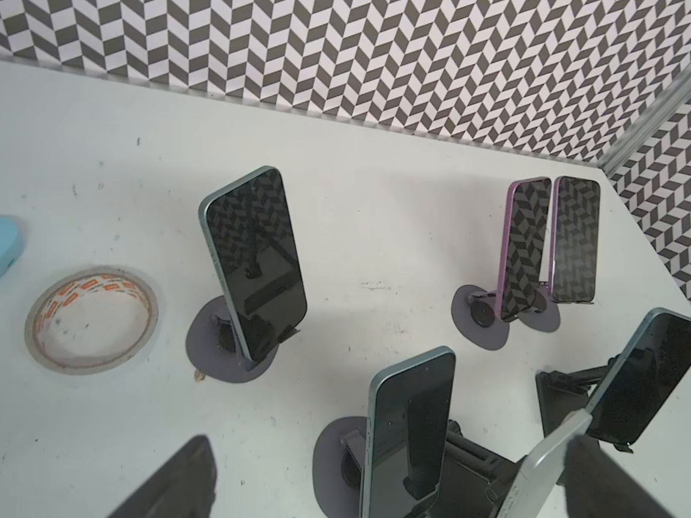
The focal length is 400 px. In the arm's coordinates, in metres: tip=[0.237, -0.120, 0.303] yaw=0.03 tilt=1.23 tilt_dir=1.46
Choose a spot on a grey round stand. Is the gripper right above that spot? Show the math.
Grey round stand: pixel (223, 364)
Going straight down, the gripper lands: below the picture
Error right in the picture: about -0.043 m
Error up in the picture: about 0.138 m
Picture right, in the arm's axes = (cos(yaw), sin(yaw)) = (cos(0.03), sin(0.03)) = (1.000, 0.030)
Picture up, in the arm's axes = (-sin(yaw), cos(yaw)) = (-0.030, 1.000)
Move = error right * picture right + error up * picture up = -0.043 * (1.000, 0.030) + 0.138 * (-0.030, 1.000) = (-0.047, 0.137) m
Goal = tip + move = (0.237, -0.120) + (-0.047, 0.137) = (0.190, 0.017) m
Length of the move = sqrt((-0.047)^2 + 0.137^2) = 0.145 m
Lined up (within 0.02 m)? 0.145 >= 0.02, so no
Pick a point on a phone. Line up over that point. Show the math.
Phone: pixel (247, 224)
Going straight down, the gripper lands: below the picture
Error right in the picture: about -0.047 m
Error up in the picture: about 0.175 m
Picture right, in the arm's axes = (cos(yaw), sin(yaw)) = (cos(0.03), sin(0.03)) = (1.000, 0.030)
Picture up, in the arm's axes = (-sin(yaw), cos(yaw)) = (-0.030, 1.000)
Move = error right * picture right + error up * picture up = -0.047 * (1.000, 0.030) + 0.175 * (-0.030, 1.000) = (-0.052, 0.174) m
Goal = tip + move = (0.237, -0.120) + (-0.052, 0.174) = (0.185, 0.054) m
Length of the move = sqrt((-0.052)^2 + 0.174^2) = 0.182 m
Lined up already (within 0.02 m)? 0.182 >= 0.02, so no
